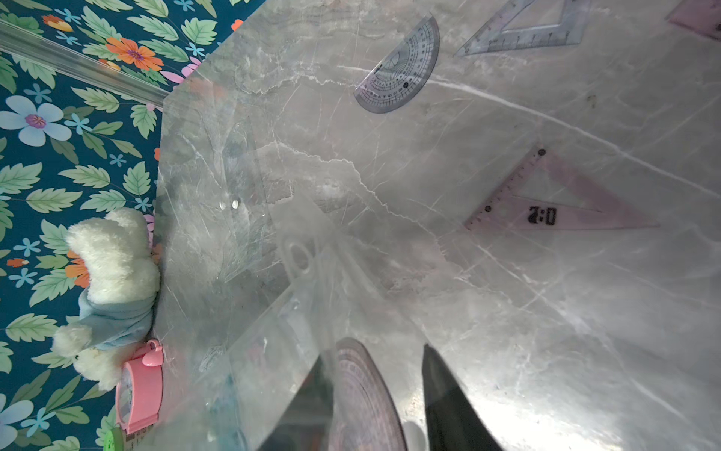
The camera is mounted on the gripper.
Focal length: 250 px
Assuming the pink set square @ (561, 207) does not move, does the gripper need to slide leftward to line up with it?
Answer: No
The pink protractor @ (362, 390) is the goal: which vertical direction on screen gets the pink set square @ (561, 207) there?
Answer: Down
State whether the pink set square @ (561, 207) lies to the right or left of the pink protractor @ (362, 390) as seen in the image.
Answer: Right
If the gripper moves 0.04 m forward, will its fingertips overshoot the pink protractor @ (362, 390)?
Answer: No
